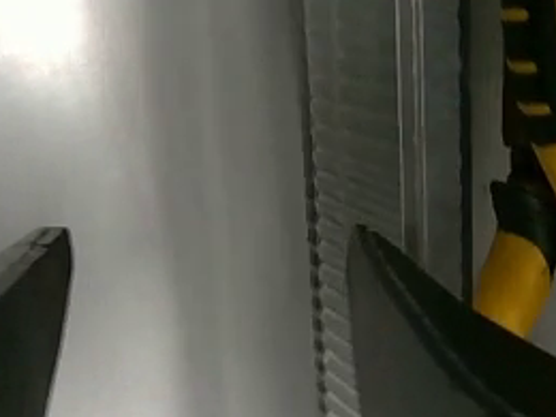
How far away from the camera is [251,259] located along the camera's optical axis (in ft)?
0.782

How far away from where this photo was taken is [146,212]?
22.0 centimetres

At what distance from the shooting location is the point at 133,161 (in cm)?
21.5

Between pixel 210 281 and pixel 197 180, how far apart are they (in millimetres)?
29

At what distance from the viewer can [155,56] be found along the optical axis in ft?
0.688

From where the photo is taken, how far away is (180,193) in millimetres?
223

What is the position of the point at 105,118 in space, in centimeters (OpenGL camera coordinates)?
(-4.3, 2.3, -20.8)

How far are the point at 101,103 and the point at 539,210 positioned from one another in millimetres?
121

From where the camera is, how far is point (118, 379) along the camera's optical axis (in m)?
0.229

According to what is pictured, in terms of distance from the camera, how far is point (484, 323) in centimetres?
10.3

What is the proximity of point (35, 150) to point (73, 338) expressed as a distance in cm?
5.1

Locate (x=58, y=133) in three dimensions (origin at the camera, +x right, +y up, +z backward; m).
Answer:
(-0.054, 0.019, -0.203)

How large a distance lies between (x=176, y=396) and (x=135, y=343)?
0.072ft

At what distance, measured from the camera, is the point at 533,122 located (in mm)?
116

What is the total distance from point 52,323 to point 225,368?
0.112 m

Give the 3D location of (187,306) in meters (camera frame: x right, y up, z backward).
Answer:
(-0.025, -0.027, -0.233)

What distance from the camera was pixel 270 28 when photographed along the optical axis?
0.730 ft
